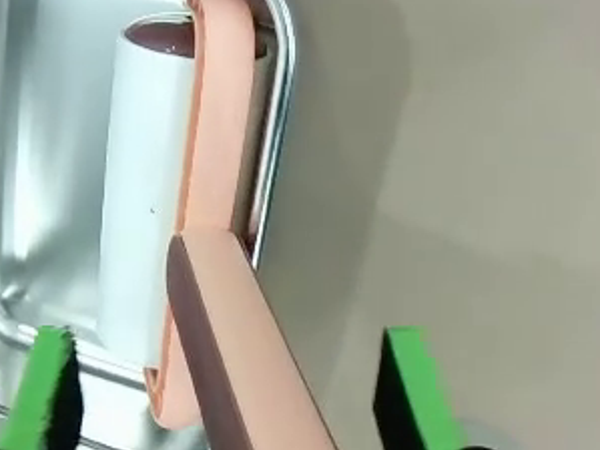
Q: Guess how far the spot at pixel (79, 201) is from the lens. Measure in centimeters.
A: Around 25.7cm
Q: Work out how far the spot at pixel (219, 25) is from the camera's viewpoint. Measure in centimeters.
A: Around 16.5cm
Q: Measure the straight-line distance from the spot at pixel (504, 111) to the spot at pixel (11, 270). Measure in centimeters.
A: Around 19.5cm
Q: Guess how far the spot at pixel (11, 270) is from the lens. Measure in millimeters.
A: Around 274mm
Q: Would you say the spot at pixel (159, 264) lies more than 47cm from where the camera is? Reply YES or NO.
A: NO
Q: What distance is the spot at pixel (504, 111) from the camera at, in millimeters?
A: Around 216mm
